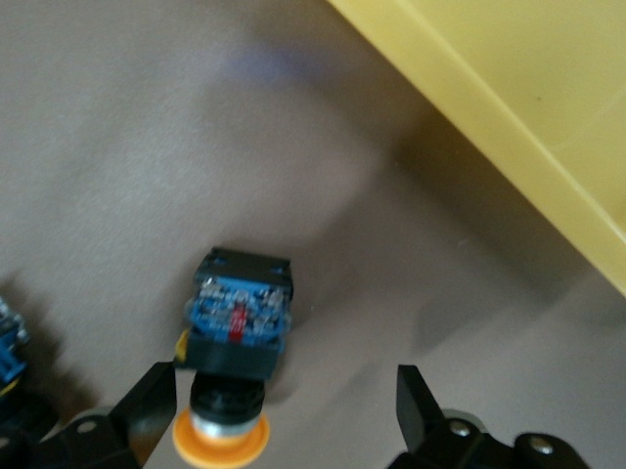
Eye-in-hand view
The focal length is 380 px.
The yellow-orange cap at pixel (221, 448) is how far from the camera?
5.7 inches
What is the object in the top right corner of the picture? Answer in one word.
Bin
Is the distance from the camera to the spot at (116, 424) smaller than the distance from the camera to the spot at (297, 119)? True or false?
true
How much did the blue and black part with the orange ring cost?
I can't tell its price from the photo.
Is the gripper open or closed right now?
It's open.
